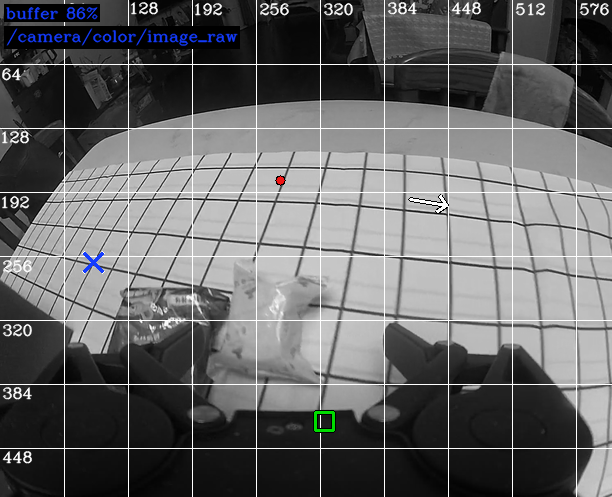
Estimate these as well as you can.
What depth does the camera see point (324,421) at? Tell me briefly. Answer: The camera is 5.5cm from point (324,421).
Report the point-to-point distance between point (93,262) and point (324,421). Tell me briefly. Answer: Just about 33.1cm.
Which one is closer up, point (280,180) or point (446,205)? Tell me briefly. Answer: Point (446,205), it seems.
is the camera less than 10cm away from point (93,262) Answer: No
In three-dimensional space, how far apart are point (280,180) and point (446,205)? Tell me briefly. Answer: About 15.9cm.
